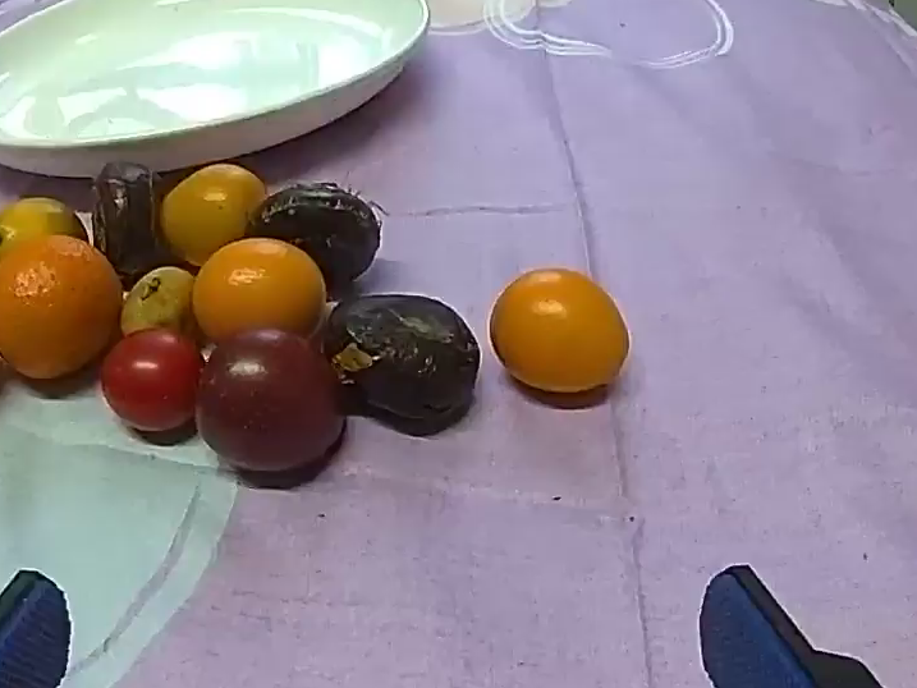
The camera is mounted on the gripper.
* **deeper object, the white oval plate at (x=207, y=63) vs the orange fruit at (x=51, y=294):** The white oval plate
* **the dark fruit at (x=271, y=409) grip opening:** 3.6 centimeters
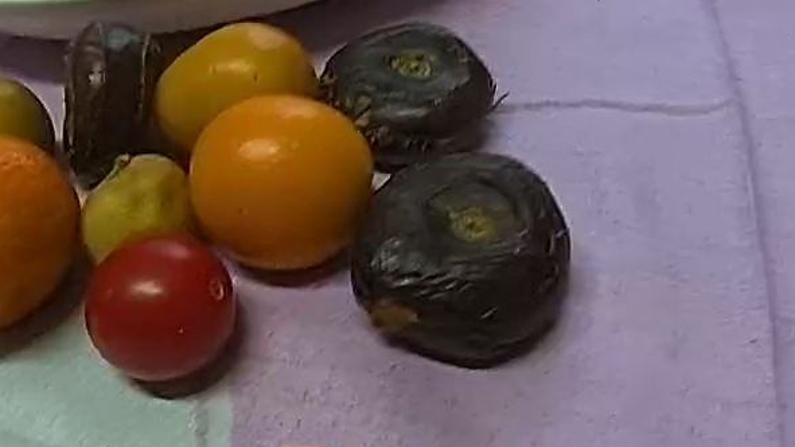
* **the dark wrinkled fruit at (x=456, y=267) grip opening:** 4.1 centimeters
